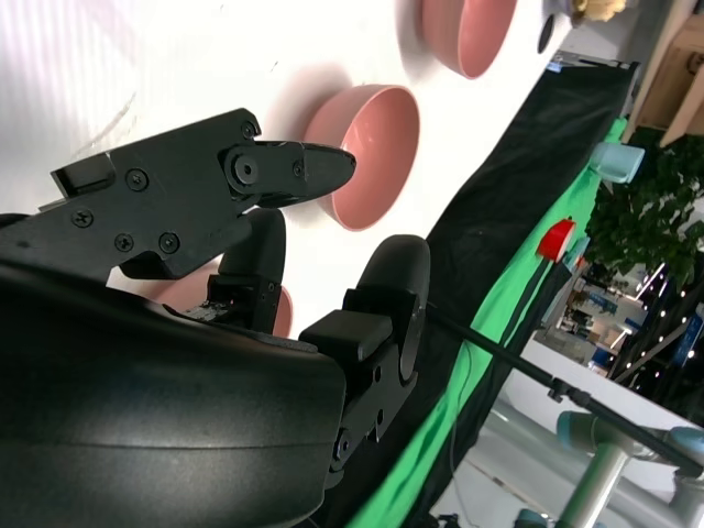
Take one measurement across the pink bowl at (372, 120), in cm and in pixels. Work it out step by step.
Real size ~ 10.9 cm
Edges: (351, 88), (385, 213)
Size in the image = sqrt((385 - 351)**2 + (213 - 88)**2) = 130 px
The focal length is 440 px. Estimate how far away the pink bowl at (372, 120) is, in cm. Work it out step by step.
Distance = focal length * real size / size in the image = 440 * 10.9 / 130 = 36.9 cm
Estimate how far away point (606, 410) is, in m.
0.726
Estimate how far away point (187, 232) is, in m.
0.083
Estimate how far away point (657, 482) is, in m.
1.512
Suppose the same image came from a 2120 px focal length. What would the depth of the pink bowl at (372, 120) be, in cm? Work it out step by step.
Distance = focal length * real size / size in the image = 2120 * 10.9 / 130 = 177.8 cm
